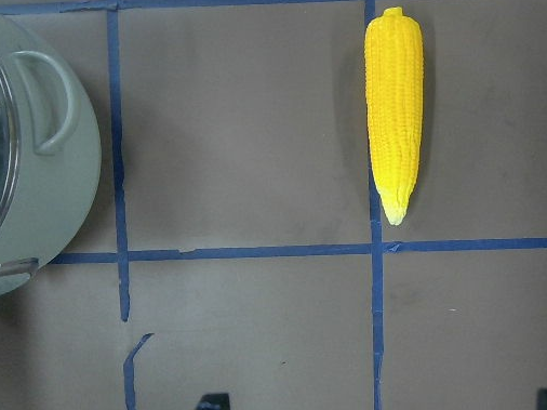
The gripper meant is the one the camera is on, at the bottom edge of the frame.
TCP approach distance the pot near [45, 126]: 21.4 centimetres
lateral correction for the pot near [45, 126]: left
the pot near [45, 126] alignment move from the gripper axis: 23.0 centimetres left, 10.6 centimetres up
